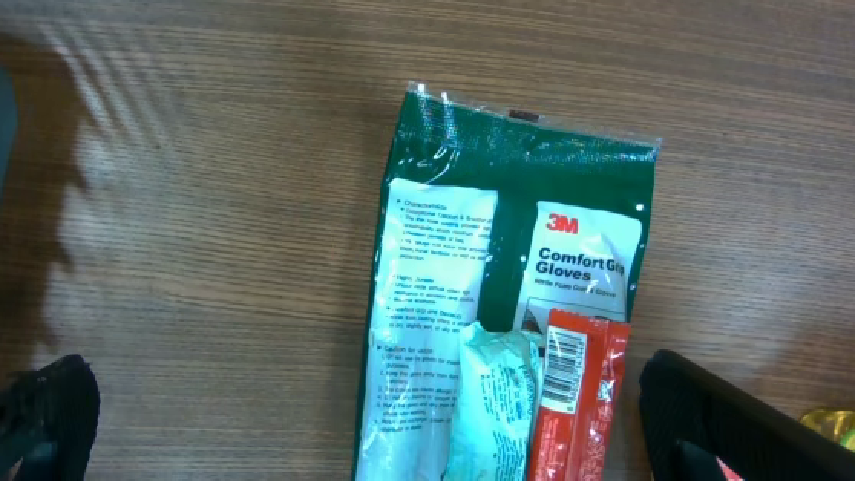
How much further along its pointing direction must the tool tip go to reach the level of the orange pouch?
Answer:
64 millimeters more.
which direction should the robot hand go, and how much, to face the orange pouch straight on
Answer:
Translate 74 millimeters to the right and 102 millimeters down.
